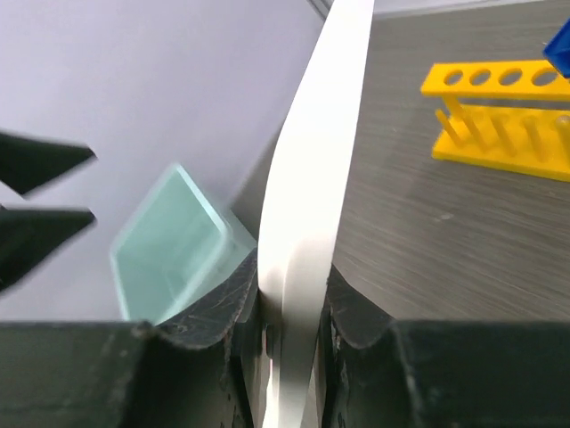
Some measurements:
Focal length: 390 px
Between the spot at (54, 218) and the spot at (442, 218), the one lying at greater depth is the spot at (442, 218).
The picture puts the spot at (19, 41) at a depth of 59.4 cm.
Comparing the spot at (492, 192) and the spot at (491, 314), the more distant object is the spot at (492, 192).
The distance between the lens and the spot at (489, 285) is 38.8 cm.
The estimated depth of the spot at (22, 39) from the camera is 59.5 cm.
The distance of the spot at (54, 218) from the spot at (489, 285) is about 39.4 cm.
